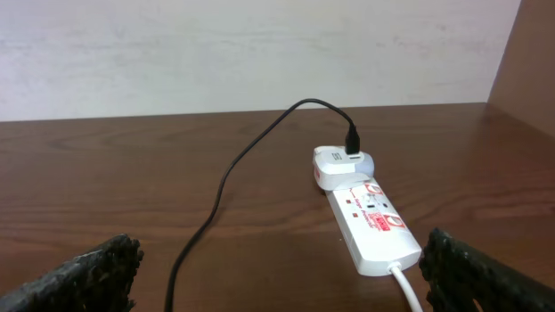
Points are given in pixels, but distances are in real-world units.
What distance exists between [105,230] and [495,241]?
0.44 metres

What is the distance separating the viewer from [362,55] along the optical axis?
0.59 metres

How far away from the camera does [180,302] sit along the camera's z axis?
0.836 feet

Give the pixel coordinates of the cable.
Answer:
(222, 188)

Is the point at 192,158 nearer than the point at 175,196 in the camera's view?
No

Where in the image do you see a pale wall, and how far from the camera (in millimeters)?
(259, 50), 560 millimeters

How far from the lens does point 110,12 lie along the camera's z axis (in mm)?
498

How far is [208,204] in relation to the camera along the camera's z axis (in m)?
0.37

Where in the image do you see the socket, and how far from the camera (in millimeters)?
(370,220), 307 millimeters

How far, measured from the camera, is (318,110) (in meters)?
0.62

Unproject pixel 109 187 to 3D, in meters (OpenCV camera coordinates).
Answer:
(-0.234, 0.044, 0.396)

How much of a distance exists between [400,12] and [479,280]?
0.60 m

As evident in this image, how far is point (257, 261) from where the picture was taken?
0.963 feet

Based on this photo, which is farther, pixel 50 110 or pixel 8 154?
pixel 50 110

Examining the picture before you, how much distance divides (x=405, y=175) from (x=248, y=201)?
0.764 feet

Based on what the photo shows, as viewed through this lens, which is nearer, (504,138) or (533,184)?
(533,184)

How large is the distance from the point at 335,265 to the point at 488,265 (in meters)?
0.23

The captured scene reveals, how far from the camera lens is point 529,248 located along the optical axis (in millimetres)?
310

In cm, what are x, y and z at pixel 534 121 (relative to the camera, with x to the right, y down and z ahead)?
(49.8, -6.6, 56.2)

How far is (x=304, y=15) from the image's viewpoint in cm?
53.6
